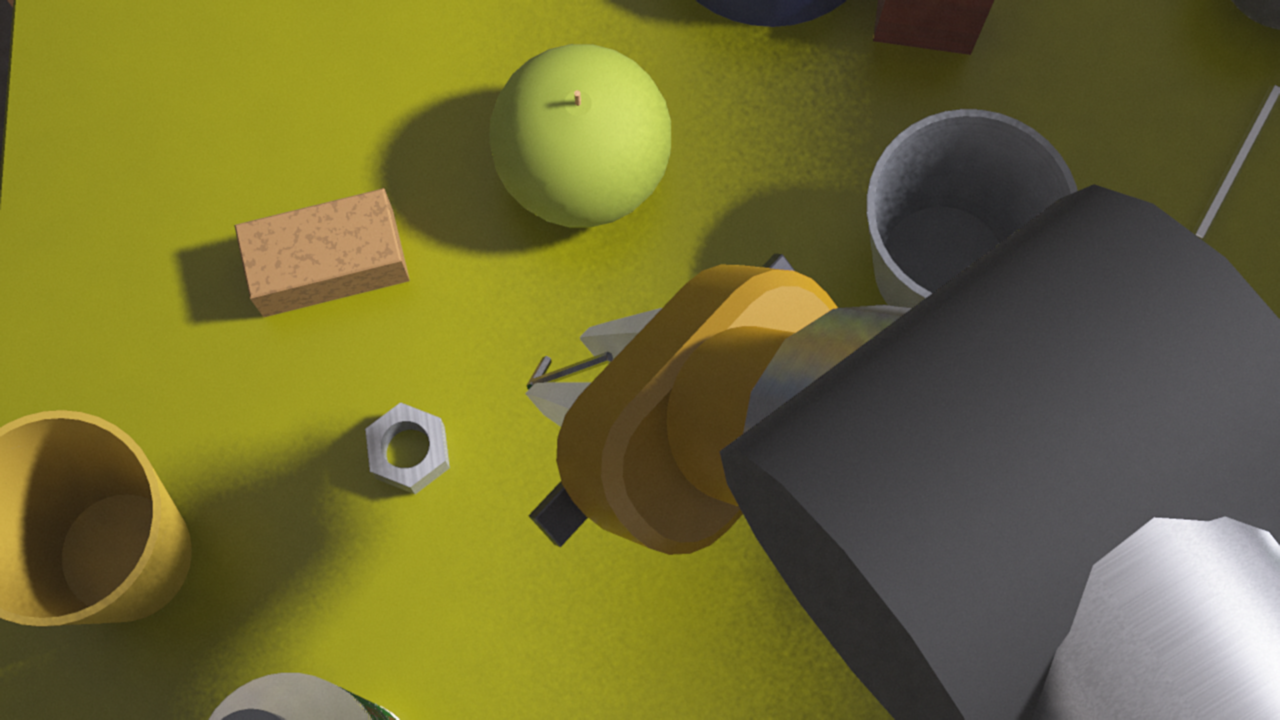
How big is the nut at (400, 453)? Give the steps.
Actual size ~ 3.6 cm
Opposite edges: (373, 474), (441, 423)
Size in pixels = sqrt((441 - 373)**2 + (474 - 423)**2) = 85 px
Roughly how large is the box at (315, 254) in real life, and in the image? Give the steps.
Actual size ~ 6.7 cm
Opposite edges: (244, 272), (398, 234)
Size in pixels = sqrt((398 - 244)**2 + (272 - 234)**2) = 159 px
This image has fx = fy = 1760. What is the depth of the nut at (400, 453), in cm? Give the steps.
Distance = focal length * actual size / size in pixels = 1760 * 3.6 / 85 = 74.5 cm
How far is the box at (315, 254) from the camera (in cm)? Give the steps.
Distance = focal length * actual size / size in pixels = 1760 * 6.7 / 159 = 74.2 cm
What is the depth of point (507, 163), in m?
0.74
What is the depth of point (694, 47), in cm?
81.3
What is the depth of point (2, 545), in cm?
69.6
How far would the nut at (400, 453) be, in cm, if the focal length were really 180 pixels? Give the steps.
Distance = focal length * actual size / size in pixels = 180 * 3.6 / 85 = 7.6 cm
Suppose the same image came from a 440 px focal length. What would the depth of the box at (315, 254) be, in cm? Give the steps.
Distance = focal length * actual size / size in pixels = 440 * 6.7 / 159 = 18.5 cm
